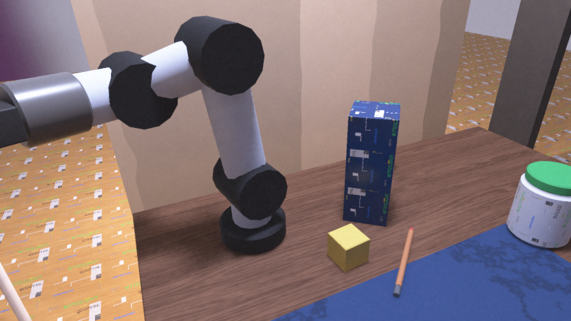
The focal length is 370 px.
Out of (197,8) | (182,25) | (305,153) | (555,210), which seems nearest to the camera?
(182,25)

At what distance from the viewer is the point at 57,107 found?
372mm

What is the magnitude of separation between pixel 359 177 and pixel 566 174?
287 mm

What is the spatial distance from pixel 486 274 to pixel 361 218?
192 millimetres

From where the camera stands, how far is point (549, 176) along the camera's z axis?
51.6 cm

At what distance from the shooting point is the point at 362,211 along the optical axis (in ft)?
1.959

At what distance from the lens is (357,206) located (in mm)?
595

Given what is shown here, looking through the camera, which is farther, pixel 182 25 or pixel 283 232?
pixel 283 232

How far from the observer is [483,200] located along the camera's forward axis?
655 millimetres

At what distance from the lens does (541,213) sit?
1.700 ft

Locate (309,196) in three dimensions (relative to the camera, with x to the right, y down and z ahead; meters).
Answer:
(0.044, 0.067, 0.683)

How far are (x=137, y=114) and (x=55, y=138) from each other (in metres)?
0.088

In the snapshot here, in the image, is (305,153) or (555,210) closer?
(555,210)

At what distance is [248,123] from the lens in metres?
0.471

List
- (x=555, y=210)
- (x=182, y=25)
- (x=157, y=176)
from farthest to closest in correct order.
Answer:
(x=157, y=176), (x=555, y=210), (x=182, y=25)

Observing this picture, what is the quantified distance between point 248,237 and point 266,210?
4.9 cm

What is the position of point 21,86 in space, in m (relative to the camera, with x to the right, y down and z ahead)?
(-0.258, -0.073, 0.360)

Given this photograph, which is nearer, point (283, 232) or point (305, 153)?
point (283, 232)

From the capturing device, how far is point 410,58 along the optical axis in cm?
89.3

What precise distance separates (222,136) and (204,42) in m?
0.128

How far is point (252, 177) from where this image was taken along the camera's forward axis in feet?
1.615

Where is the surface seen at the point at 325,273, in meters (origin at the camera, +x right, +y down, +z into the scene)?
(0.056, 0.159, 0.515)

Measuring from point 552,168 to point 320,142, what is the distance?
47.4 cm
